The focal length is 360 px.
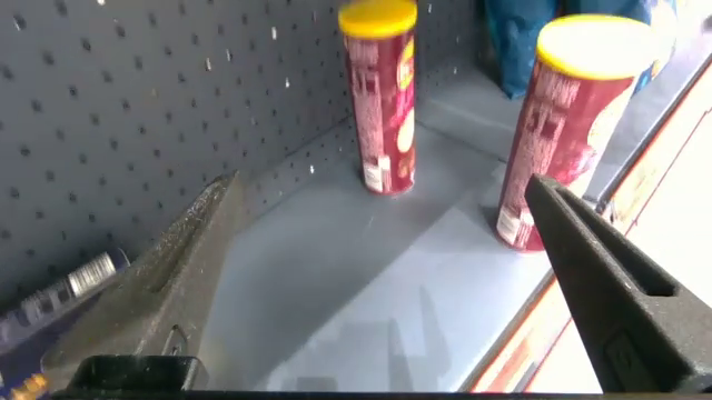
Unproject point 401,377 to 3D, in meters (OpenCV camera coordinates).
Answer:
(0.036, 0.138, 0.308)

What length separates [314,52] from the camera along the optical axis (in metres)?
0.387

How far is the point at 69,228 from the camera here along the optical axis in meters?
0.301

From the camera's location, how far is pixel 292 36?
0.359 meters

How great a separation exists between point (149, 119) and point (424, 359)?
11.92 inches

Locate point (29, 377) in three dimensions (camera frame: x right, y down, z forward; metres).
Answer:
(-0.232, 0.118, 0.265)

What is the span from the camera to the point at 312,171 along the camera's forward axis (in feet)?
1.539

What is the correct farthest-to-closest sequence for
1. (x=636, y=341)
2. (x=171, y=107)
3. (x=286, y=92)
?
(x=286, y=92)
(x=171, y=107)
(x=636, y=341)

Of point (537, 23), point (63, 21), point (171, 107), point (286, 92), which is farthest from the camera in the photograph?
point (537, 23)

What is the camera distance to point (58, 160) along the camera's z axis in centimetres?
27.3

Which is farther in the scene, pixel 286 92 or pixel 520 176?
pixel 286 92

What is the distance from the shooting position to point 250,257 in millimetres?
403

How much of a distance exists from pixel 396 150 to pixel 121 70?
0.249 metres

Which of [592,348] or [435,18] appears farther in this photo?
[435,18]

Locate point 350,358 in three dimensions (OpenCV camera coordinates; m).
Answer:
(-0.005, 0.128, 0.322)

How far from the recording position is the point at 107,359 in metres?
0.066

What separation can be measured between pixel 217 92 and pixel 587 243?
0.325m

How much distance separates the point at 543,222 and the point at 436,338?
9.35 inches

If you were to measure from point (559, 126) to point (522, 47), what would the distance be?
0.305 metres

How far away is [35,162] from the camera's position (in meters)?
0.263

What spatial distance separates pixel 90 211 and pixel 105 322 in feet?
0.959

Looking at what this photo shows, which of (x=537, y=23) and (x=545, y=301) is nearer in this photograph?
(x=545, y=301)

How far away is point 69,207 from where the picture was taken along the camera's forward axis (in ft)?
0.962
